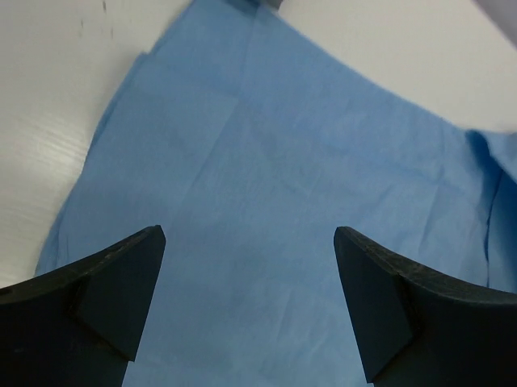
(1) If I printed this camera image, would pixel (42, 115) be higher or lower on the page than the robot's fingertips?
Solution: In the camera image, pixel (42, 115) appears higher than the robot's fingertips.
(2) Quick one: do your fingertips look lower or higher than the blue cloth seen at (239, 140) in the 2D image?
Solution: In the 2D image, the fingertips appear lower than the blue cloth seen at (239, 140).
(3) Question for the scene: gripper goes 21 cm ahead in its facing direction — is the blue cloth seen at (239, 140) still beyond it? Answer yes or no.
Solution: No
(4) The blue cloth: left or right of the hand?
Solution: Looks like left.
